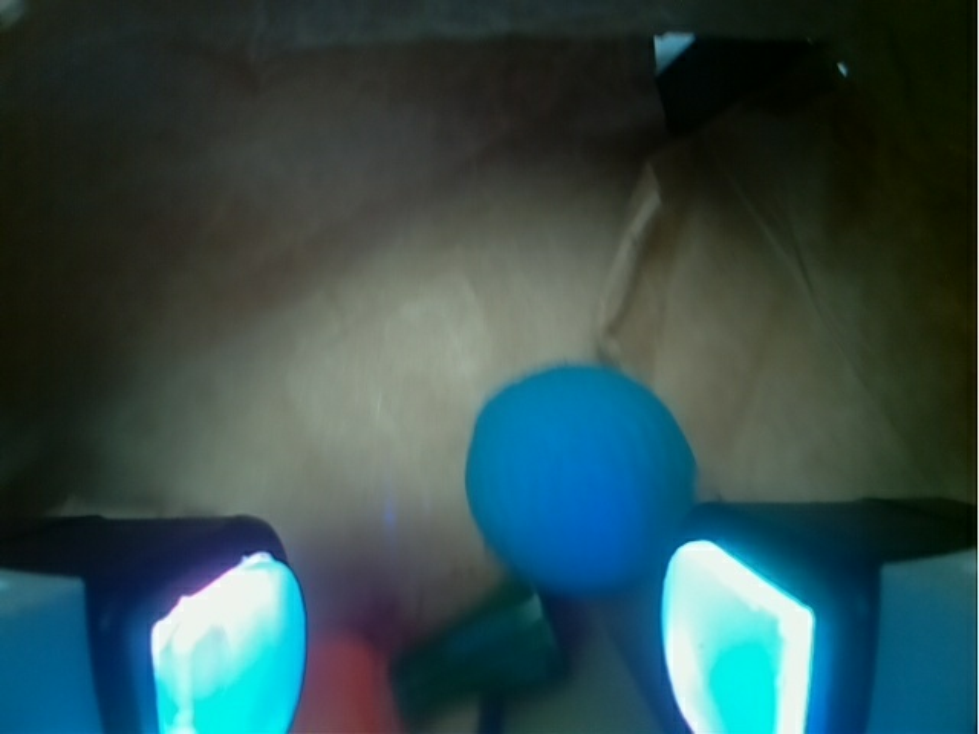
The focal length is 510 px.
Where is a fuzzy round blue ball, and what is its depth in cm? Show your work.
Location: (580, 479)
Edges: (485, 407), (656, 538)
Apparent span = √((656 - 485)² + (538 - 407)²) = 215 px
Physical span ≈ 3.6 cm
Depth = focal length × physical span / apparent span = 510 × 3.6 / 215 = 8.5 cm
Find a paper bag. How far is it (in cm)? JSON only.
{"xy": [765, 306], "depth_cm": 11.3}
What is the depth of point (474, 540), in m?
0.111
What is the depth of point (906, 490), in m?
0.108
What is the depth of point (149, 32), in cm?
7.0
